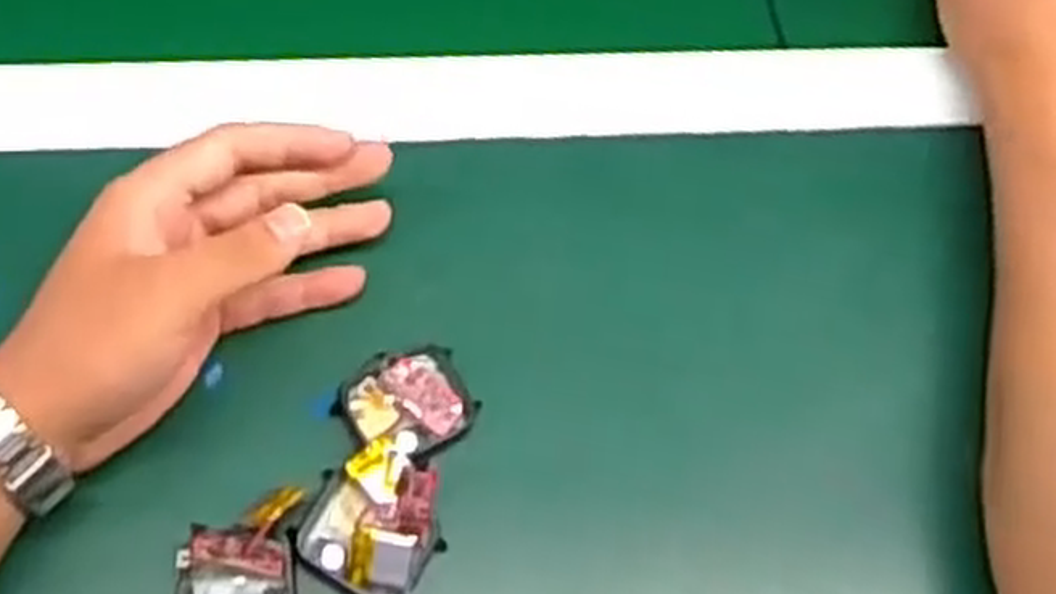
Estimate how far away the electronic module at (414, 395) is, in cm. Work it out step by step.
Opposite edges: (352, 436), (461, 375)
Physical size ≈ 4.6 cm
Apparent size = √((461 - 352)² + (436 - 375)²) = 125 px
Focal length ≈ 1240 px
Distance = focal length × physical size / apparent size = 1240 × 4.6 / 125 = 45.6 cm
